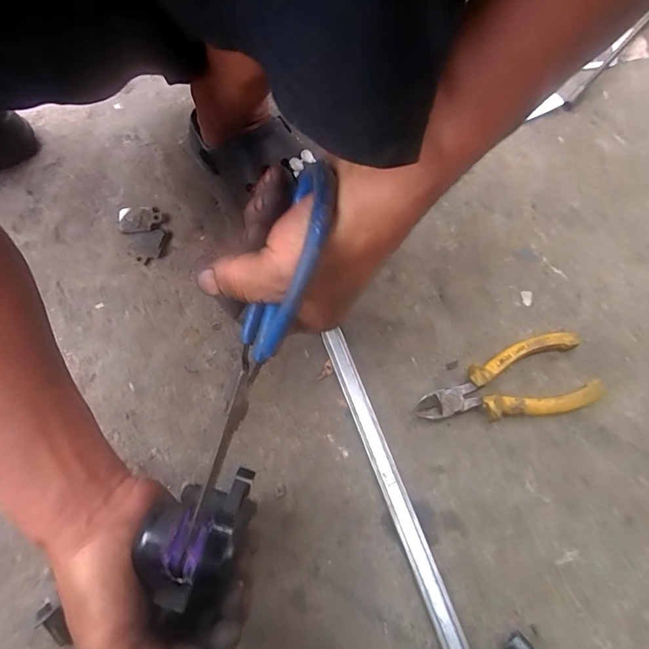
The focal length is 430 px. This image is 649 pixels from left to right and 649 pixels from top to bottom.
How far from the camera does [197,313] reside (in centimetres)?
38.6

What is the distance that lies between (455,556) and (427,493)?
0.044m

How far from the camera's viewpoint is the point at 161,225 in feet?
1.393

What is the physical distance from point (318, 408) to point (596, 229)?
1.054 ft

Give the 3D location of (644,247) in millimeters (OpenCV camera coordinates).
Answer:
(303, -73, 408)

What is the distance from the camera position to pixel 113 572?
0.224m

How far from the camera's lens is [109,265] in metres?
0.407

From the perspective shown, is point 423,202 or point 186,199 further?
point 186,199

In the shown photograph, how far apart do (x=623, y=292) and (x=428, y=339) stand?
18.6 centimetres

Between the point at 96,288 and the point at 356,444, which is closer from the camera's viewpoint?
the point at 356,444

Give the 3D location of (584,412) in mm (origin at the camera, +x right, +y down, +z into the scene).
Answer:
(206, 69, 343)

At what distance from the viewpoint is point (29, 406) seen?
0.232 metres

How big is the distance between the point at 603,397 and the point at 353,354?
20.2cm

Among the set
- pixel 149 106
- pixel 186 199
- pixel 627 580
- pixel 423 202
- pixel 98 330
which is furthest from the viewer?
pixel 149 106

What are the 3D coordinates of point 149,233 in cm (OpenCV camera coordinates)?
(-17.0, -8.9, 41.8)

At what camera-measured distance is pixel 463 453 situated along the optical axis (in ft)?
1.088

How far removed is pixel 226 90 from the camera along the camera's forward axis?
313mm

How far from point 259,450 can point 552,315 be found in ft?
0.899

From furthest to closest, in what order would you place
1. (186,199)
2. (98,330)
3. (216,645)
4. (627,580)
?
1. (186,199)
2. (98,330)
3. (627,580)
4. (216,645)

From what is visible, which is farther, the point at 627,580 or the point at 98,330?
the point at 98,330

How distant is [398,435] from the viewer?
0.336m

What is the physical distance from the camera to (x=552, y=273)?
1.299 ft

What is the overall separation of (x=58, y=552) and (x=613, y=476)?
0.368m
